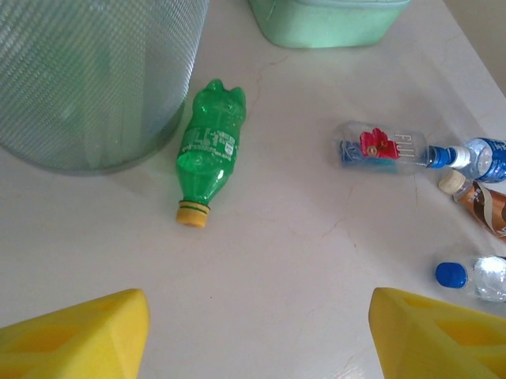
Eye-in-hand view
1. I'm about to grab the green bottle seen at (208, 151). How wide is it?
57 mm
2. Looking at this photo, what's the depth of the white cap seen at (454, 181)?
425 mm
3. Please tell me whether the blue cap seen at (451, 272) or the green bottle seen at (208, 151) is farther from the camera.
the blue cap
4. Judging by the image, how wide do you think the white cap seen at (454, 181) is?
32 mm
